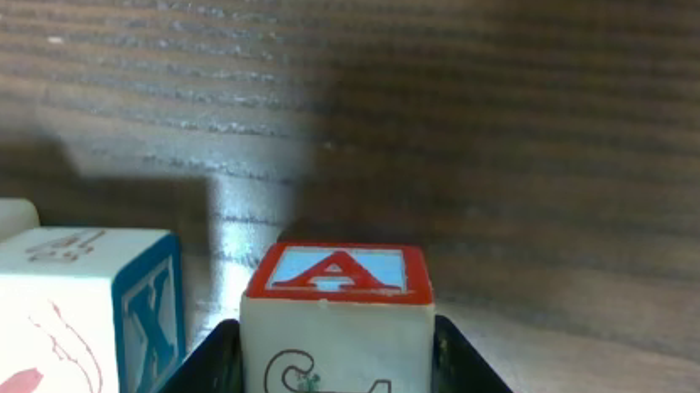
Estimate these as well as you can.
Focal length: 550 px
- measured distance the spot at (380,282) to the spot at (284,7) (centimetres): 5.4
- measured distance the spot at (555,63) to the spot at (235,36) (centimetres): 6.1
- measured distance the spot at (469,240) to the spot at (685,304) (centimetres): 4.3
